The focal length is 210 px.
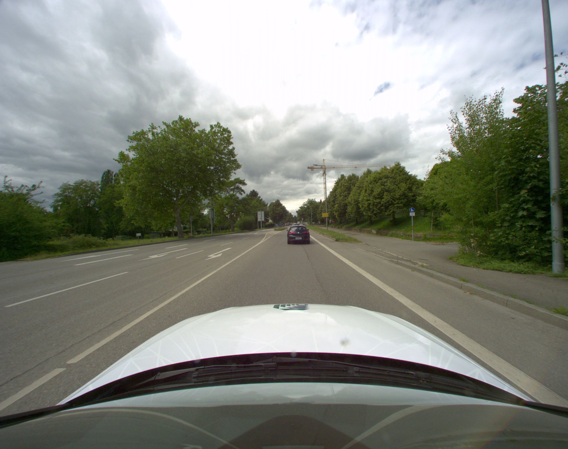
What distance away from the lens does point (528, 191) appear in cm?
583

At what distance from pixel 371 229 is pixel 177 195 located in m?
26.8

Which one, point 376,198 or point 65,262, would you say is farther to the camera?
point 376,198

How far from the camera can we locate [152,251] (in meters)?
13.5

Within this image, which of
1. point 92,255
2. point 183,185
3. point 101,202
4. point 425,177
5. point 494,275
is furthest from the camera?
point 101,202

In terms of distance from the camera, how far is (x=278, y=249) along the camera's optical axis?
42.0 feet

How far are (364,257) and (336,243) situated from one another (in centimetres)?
638

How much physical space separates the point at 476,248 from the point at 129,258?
1475 cm

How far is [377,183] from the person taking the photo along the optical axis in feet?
84.4

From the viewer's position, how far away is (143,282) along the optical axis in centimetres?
593

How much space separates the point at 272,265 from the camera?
26.5ft

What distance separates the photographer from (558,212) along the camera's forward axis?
5.30 m

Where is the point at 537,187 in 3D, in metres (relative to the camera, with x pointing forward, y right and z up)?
(5.82, 6.83, 0.96)

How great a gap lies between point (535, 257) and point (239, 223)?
50428 millimetres

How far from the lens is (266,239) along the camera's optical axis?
68.0 feet

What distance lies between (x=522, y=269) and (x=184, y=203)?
32.2 metres

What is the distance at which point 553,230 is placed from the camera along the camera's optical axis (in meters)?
5.29

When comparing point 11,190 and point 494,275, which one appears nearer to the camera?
point 494,275

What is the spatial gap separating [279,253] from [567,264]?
31.1 ft

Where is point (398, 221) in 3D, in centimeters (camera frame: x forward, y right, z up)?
(2699, 1397, 16)

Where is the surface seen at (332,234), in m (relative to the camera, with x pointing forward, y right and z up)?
(22.64, 4.69, -1.16)

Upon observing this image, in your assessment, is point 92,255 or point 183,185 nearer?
point 92,255

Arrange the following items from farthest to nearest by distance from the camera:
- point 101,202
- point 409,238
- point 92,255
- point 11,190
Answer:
point 101,202 → point 409,238 → point 11,190 → point 92,255
